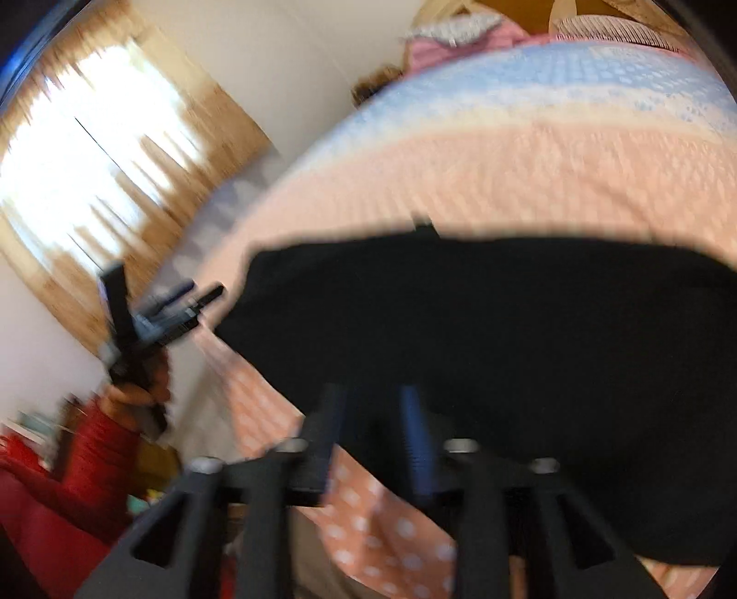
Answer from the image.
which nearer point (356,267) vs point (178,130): point (356,267)
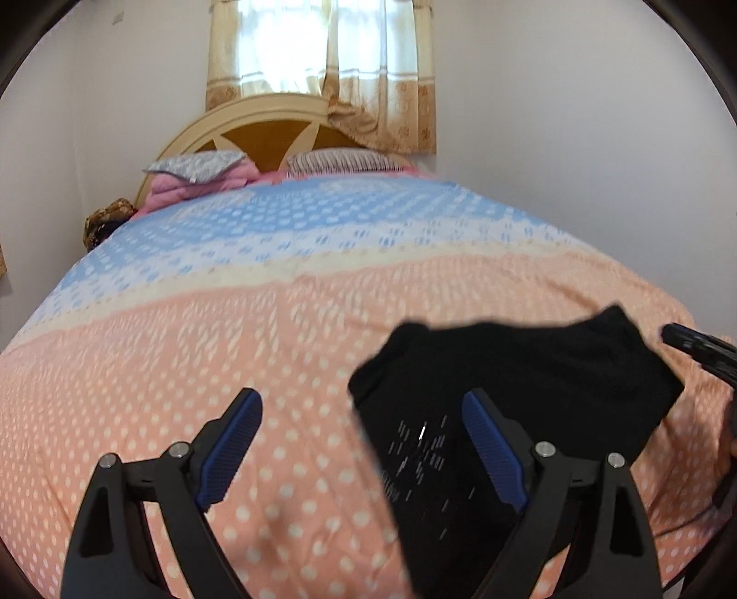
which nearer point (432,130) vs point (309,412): point (309,412)
